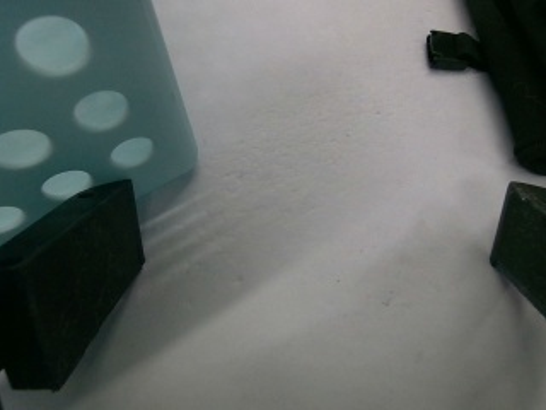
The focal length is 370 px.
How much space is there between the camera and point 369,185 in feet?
0.341

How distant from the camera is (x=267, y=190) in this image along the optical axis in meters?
0.104

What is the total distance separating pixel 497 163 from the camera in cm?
10.6

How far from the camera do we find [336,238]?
0.098m

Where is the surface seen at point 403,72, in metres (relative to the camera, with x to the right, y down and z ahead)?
(0.044, -0.044, 0.121)

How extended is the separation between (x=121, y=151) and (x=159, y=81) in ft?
0.061

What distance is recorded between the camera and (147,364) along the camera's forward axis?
3.46 inches

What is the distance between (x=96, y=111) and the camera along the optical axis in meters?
0.073

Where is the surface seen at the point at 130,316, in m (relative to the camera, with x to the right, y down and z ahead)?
(-0.035, 0.027, 0.092)

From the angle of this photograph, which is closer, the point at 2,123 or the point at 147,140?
the point at 2,123

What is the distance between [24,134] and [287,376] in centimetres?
7.3

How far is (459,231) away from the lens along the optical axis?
0.097 meters

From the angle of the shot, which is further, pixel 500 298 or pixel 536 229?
pixel 500 298

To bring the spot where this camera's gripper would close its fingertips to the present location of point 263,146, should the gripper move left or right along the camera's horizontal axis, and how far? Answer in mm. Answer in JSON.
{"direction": "left", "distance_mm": 19}

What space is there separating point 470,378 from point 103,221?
0.288 ft

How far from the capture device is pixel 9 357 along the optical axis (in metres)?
0.060

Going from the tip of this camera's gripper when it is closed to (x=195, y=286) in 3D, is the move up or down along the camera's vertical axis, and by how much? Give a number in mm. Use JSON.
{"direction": "down", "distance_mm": 18}

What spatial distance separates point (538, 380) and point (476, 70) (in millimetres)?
95

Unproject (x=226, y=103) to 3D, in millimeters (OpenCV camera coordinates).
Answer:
(-15, -32, 117)

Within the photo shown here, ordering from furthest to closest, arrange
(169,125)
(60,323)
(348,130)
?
(348,130) → (169,125) → (60,323)

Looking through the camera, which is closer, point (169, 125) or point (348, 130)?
point (169, 125)

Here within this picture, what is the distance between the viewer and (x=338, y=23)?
13.0 centimetres

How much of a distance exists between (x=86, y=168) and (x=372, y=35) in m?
0.103

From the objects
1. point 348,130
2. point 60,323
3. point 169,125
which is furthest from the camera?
point 348,130

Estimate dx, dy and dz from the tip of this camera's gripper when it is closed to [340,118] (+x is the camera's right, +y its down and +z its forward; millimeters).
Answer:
(5, -29, 3)

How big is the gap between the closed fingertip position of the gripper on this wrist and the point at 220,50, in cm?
6.6
